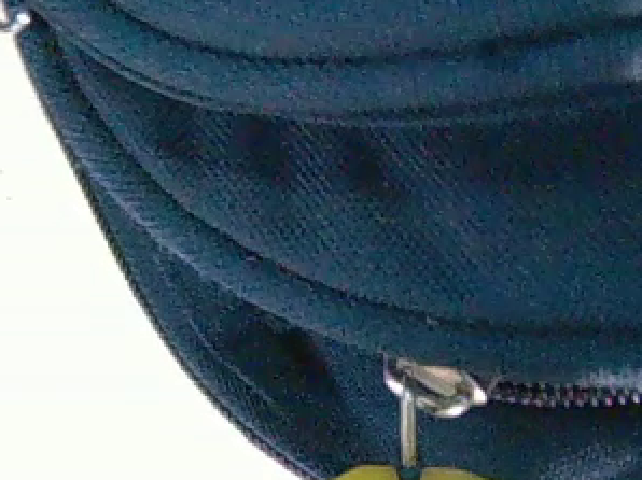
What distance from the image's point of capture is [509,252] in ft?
0.318

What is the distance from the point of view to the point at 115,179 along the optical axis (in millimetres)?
121

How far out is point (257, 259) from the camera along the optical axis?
0.112 meters

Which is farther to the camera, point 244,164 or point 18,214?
point 18,214

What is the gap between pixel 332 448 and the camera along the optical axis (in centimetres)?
13.1

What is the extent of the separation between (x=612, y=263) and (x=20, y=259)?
17.9 centimetres

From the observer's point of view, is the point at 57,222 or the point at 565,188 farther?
the point at 57,222

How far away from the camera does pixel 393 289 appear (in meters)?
0.103

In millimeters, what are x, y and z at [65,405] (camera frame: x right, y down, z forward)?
(-66, 43, 230)

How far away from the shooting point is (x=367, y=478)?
0.087 m

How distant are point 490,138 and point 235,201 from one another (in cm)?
3.5

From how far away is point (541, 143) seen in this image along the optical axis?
94mm

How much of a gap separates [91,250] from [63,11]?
0.113 m

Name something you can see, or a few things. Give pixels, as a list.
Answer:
- slider [436,382]

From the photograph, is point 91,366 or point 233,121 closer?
point 233,121

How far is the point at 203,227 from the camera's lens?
0.116 meters

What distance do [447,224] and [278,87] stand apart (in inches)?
1.02

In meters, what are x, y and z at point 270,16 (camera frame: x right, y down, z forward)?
(-0.006, -0.027, 0.102)
